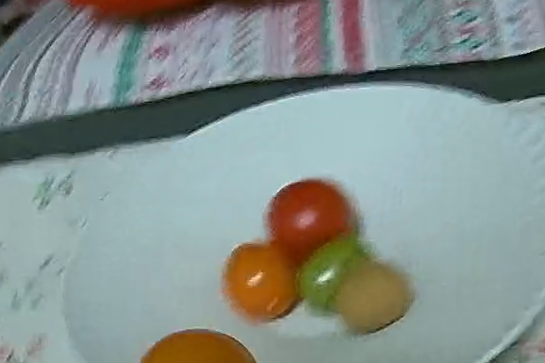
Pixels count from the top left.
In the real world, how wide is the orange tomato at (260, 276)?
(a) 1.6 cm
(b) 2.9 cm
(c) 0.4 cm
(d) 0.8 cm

b

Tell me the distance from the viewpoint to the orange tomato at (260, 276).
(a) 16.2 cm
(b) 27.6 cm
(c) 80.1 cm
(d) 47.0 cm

b

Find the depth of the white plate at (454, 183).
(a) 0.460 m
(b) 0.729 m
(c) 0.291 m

c

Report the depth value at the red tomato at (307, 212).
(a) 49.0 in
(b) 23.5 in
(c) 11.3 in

c

